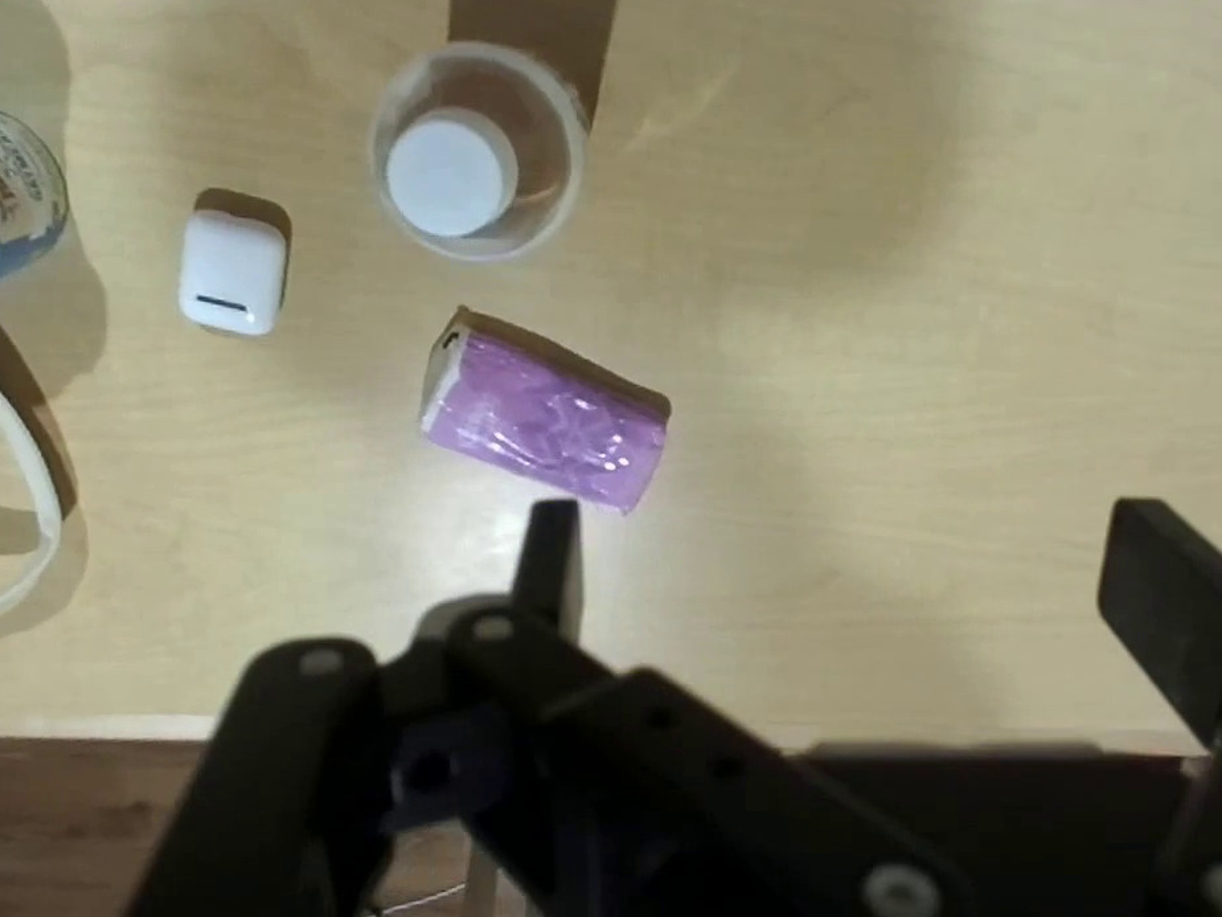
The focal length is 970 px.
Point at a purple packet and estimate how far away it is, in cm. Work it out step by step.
Position in the image: (549, 420)
Endpoints: (428, 367), (662, 454)
Size in pixels = √((662 - 428)² + (454 - 367)²) = 250 px
Actual size ≈ 12.2 cm
Distance from the camera = focal length · actual size / size in pixels = 970 · 12.2 / 250 = 47.3 cm
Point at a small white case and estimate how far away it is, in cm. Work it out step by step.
Position in the image: (234, 271)
Endpoints: (222, 330), (241, 219)
Size in pixels = √((241 - 222)² + (330 - 219)²) = 113 px
Actual size ≈ 5.1 cm
Distance from the camera = focal length · actual size / size in pixels = 970 · 5.1 / 113 = 43.8 cm
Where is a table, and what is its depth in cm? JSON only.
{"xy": [940, 401], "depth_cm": 50.2}
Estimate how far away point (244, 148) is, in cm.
43.9
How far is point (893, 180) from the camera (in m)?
0.460
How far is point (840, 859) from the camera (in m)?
0.073
